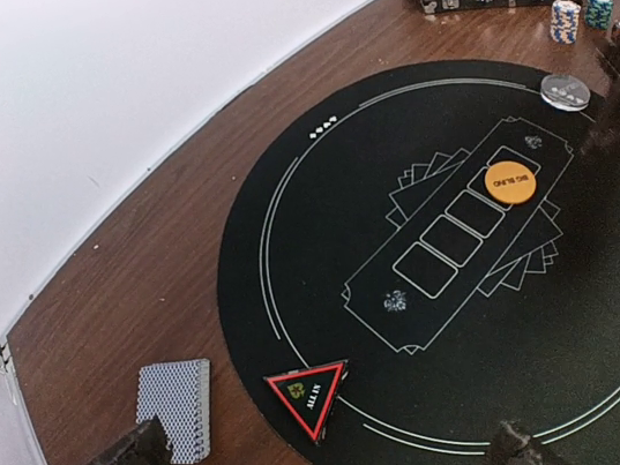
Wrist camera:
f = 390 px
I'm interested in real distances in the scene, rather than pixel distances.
Going straight from the point at (x=517, y=46) to the point at (x=518, y=36) covers 3 cm.
The real-world distance between the point at (x=448, y=368) and the point at (x=210, y=189) is approximately 32 cm.
Measured from the camera, the farther of the point at (x=210, y=189) and the point at (x=569, y=336) is the point at (x=210, y=189).
Of the point at (x=25, y=302) and the point at (x=448, y=368), the one nearer the lens is the point at (x=448, y=368).
The point at (x=336, y=447) lies at roughly 25 cm from the camera.
The photo places the point at (x=518, y=36) at a depth of 45 cm.
Straight-line distance, the point at (x=569, y=336) to the point at (x=336, y=447): 19 cm.
The distance between the lens and the point at (x=517, y=46) is 44 cm.
